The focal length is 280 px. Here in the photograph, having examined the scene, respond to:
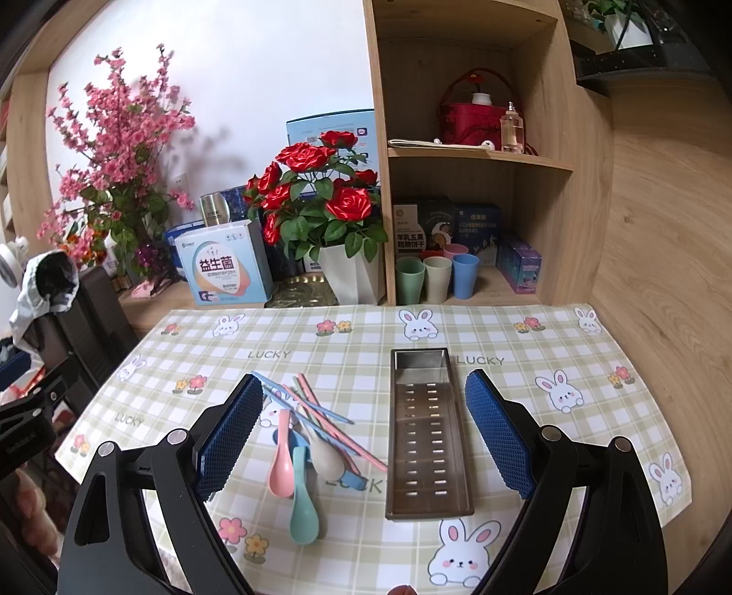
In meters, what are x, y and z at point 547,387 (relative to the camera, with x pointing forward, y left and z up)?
(0.395, -0.322, -0.143)

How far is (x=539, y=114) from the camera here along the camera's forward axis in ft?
1.613

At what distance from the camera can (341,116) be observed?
674 mm

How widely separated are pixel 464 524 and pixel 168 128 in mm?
1149

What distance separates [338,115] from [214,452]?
2.749 feet

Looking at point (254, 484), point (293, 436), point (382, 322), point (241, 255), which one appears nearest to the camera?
point (254, 484)

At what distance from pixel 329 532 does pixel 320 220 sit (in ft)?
1.670

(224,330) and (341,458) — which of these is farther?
(224,330)

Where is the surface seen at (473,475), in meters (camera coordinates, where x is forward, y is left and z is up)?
(0.295, -0.145, -0.221)

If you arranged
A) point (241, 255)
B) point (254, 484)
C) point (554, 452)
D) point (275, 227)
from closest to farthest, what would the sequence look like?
point (554, 452)
point (254, 484)
point (275, 227)
point (241, 255)

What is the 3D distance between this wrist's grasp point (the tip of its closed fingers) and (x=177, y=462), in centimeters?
8.9

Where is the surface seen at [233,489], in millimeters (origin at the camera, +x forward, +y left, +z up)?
(296, 174, -253)

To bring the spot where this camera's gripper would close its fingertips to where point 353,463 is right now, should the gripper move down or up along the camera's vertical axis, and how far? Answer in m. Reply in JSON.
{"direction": "down", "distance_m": 0.174}

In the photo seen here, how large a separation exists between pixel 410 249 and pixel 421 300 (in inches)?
6.50

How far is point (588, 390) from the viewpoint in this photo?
0.366 m

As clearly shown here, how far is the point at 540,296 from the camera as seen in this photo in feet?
2.164

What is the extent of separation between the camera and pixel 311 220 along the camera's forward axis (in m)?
0.523

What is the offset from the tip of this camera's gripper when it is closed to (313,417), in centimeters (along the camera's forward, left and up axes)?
(27.3, 7.4, -13.5)

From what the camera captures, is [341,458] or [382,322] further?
[382,322]

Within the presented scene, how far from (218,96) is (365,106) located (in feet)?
1.770

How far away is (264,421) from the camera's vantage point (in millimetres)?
403

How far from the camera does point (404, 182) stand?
81.9 centimetres

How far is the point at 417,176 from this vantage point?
803 mm

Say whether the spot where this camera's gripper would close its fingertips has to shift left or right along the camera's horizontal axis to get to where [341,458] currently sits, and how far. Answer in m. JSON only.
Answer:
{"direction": "left", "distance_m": 0.026}

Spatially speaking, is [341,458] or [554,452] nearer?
[554,452]

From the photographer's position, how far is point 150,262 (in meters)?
0.927

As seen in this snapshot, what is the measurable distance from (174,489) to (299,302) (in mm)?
734
